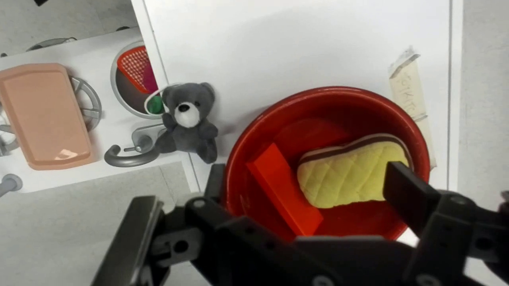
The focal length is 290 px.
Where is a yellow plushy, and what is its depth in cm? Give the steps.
Pixel: (350, 174)
Endpoints: (299, 188), (411, 158)
Span in pixels = sqrt((411 - 299)^2 + (188 - 158)^2) = 116 px
Actual span: about 8.8 cm
Depth = focal length * actual span / span in pixels = 290 * 8.8 / 116 = 22.0 cm
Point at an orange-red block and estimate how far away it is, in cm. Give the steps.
Pixel: (284, 190)
Endpoints: (272, 202), (297, 185)
Span in pixels = sqrt((297 - 272)^2 + (202 - 185)^2) = 30 px
Actual span: about 2.7 cm
Depth = focal length * actual span / span in pixels = 290 * 2.7 / 30 = 26.1 cm
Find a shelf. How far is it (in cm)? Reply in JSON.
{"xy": [302, 44], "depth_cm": 24.3}
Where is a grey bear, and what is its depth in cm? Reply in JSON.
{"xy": [188, 119], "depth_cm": 21.8}
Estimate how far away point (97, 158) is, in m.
0.676
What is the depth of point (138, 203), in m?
0.110
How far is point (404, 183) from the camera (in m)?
0.141
